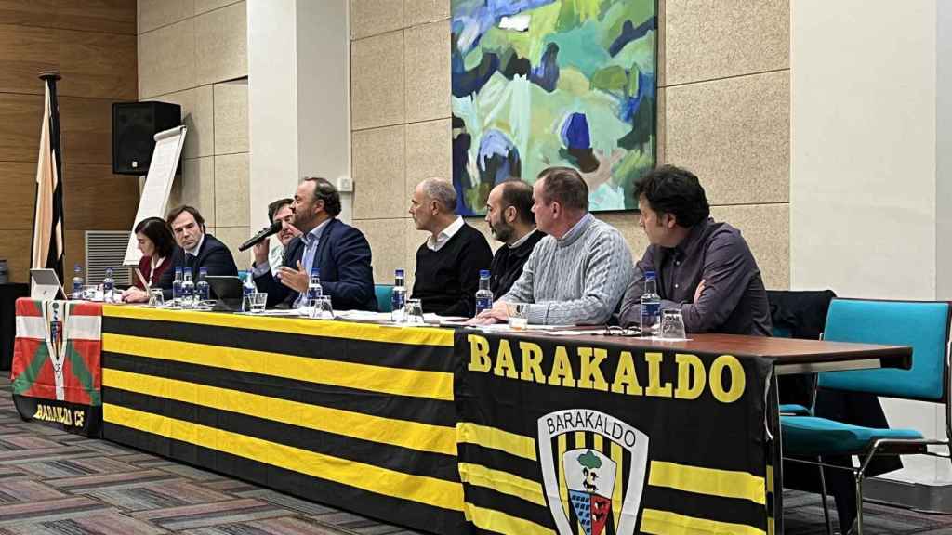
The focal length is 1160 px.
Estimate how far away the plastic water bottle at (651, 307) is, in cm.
332.4
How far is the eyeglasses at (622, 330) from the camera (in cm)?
343.9
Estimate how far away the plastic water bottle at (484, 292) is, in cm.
410.9
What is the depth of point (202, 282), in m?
5.51
